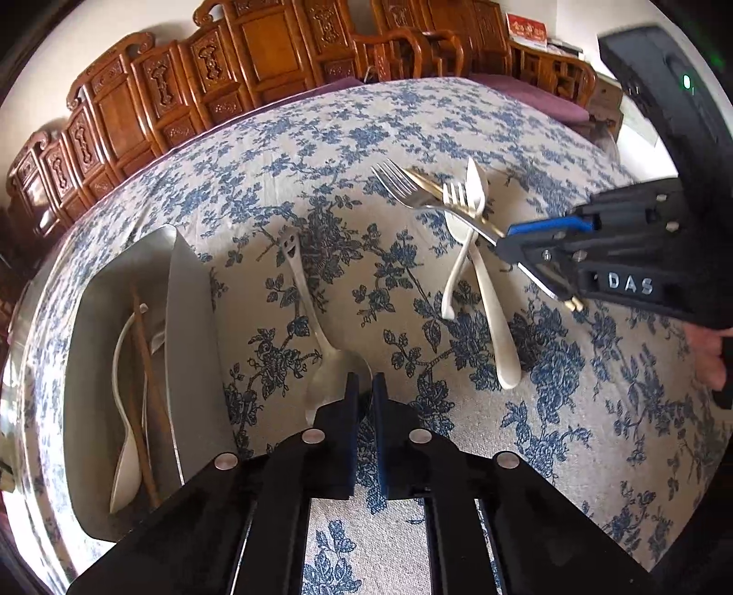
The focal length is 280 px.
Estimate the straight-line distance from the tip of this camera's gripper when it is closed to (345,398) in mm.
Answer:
29

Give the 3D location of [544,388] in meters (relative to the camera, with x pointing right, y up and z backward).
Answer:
(0.100, -0.043, -0.131)

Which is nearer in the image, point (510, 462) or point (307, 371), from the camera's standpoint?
point (510, 462)

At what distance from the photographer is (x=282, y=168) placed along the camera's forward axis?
0.916ft

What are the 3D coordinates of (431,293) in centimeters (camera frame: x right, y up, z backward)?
(4.1, 1.1, -17.1)

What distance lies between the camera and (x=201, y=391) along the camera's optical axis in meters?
0.124

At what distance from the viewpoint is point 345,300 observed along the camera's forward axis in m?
0.176

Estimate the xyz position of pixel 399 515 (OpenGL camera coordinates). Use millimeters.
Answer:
(16, -98, -109)

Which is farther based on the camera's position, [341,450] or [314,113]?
[314,113]

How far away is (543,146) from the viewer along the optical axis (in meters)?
0.268

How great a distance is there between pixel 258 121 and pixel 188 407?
51.6cm

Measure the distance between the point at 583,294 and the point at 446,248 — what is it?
10.8 centimetres

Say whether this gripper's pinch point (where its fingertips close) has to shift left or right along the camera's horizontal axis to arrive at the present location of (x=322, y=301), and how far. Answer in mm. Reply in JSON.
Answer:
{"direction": "left", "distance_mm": 28}

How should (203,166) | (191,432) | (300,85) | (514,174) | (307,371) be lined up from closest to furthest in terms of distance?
1. (191,432)
2. (307,371)
3. (514,174)
4. (203,166)
5. (300,85)

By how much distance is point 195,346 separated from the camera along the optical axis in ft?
0.450

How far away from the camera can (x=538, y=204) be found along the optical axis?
20.7cm

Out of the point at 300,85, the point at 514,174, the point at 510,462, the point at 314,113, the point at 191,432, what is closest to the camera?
the point at 510,462

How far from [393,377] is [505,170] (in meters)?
0.239

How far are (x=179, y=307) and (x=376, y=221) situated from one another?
0.501ft

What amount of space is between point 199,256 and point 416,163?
0.227 meters

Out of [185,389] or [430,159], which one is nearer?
[185,389]

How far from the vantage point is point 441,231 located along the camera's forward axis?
0.198 meters

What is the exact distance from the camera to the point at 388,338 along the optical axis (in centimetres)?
15.9

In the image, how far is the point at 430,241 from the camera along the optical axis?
0.636ft

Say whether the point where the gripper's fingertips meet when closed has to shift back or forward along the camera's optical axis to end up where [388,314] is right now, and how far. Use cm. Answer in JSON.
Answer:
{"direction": "forward", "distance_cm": 3.7}

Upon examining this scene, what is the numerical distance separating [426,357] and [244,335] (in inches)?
4.50

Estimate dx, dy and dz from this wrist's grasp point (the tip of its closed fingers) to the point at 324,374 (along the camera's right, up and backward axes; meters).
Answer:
(-0.022, 0.002, -0.015)
